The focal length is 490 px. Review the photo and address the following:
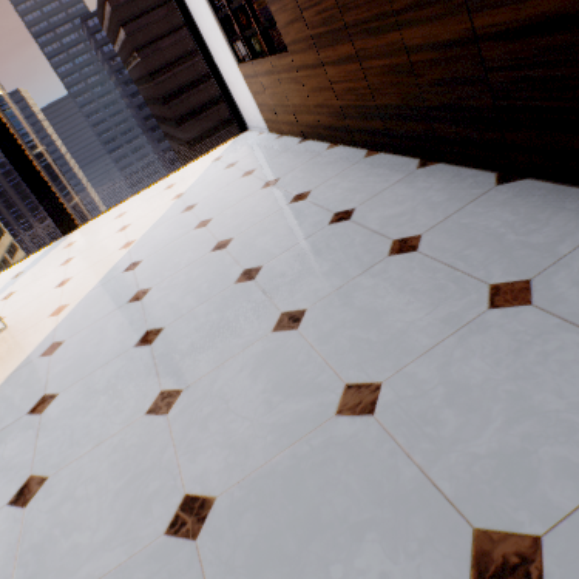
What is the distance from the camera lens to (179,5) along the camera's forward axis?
6365 millimetres

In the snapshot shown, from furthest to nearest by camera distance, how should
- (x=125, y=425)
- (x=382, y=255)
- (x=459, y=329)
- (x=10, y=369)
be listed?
(x=10, y=369)
(x=382, y=255)
(x=125, y=425)
(x=459, y=329)

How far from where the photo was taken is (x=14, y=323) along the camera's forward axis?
15.2ft

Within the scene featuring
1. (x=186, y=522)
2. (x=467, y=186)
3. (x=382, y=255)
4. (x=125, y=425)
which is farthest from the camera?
(x=467, y=186)

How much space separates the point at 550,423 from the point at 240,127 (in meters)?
6.55

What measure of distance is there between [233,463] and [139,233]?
12.4 ft

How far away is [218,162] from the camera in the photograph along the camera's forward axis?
6377 millimetres

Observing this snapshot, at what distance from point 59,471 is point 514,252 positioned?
2368 mm

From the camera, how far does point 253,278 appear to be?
10.4 ft

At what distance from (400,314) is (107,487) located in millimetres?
1484

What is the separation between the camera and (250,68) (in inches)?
220

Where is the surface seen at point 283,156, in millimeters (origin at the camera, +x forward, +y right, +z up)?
(5224, -74, 1450)

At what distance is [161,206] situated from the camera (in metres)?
5.83

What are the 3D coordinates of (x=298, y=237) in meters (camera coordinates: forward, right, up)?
(3.39, 0.06, 0.38)

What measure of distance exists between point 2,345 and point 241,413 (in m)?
3.12

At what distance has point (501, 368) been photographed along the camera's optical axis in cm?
178

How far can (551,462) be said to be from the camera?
1454mm

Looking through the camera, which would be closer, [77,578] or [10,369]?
[77,578]

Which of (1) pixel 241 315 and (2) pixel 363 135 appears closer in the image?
(1) pixel 241 315

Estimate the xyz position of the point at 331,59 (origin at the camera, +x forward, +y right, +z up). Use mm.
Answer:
(3783, 326, 1832)

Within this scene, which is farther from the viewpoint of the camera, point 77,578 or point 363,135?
point 363,135

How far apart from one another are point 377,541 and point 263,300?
161 centimetres

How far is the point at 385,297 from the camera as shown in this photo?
7.89 ft
